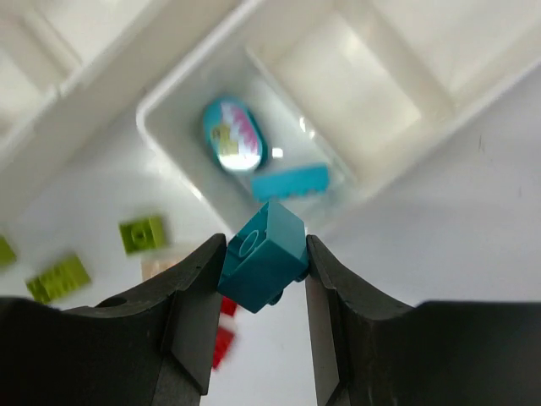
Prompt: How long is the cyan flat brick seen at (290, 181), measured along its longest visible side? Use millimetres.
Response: 63mm

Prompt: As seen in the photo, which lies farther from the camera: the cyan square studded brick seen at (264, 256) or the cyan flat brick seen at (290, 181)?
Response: the cyan flat brick

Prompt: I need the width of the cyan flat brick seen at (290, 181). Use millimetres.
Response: 22mm

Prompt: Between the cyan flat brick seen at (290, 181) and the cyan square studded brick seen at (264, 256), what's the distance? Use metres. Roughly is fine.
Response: 0.16m

